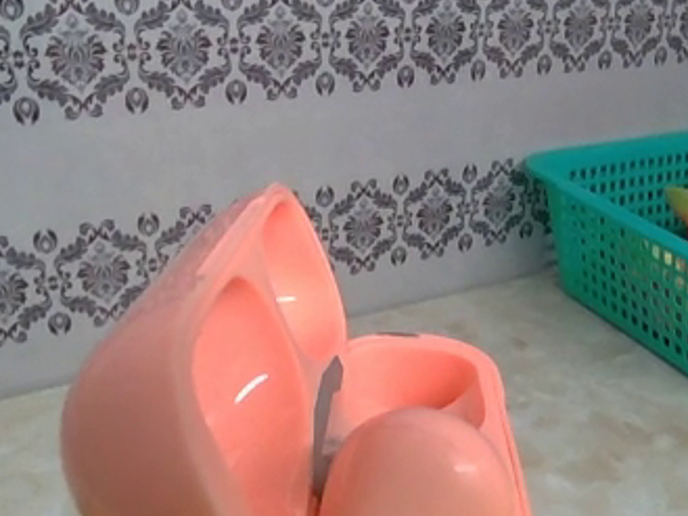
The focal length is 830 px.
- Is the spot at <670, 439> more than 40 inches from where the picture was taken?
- No.
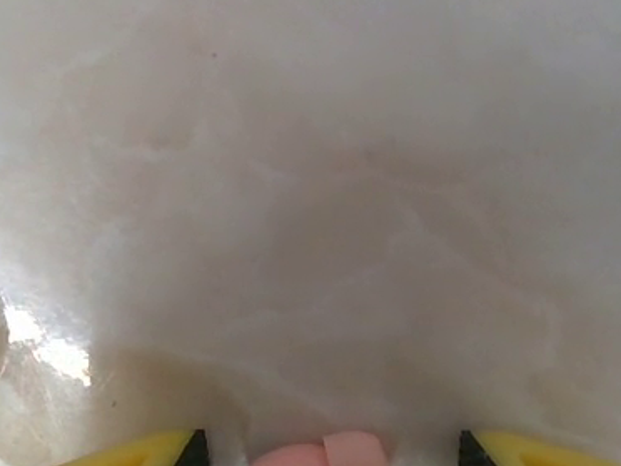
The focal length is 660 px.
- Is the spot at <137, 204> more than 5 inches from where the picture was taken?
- No.
